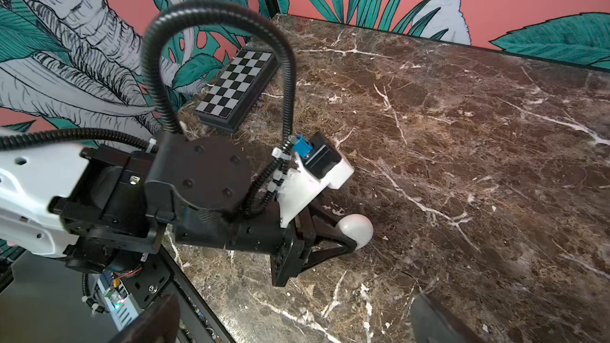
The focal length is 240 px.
How far forward, along the gripper's axis, is the white charging case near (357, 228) from the tips of the jaws?
[1] 16.6 cm
[2] 31.2 cm
[1]
Gripper needs to go left or right to reach the white charging case?
[1] left
[2] right
[2]
